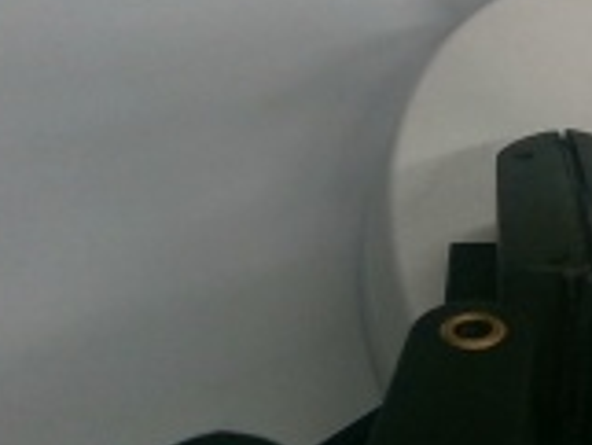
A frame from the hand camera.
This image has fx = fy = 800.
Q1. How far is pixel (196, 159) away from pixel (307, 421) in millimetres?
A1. 49 millimetres

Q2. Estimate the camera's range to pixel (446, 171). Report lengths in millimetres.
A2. 113 millimetres

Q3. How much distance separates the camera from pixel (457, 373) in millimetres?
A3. 65 millimetres

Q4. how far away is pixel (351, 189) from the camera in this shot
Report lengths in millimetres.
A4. 145 millimetres

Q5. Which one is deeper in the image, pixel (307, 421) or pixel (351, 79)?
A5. pixel (351, 79)

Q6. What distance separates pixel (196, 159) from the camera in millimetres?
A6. 146 millimetres

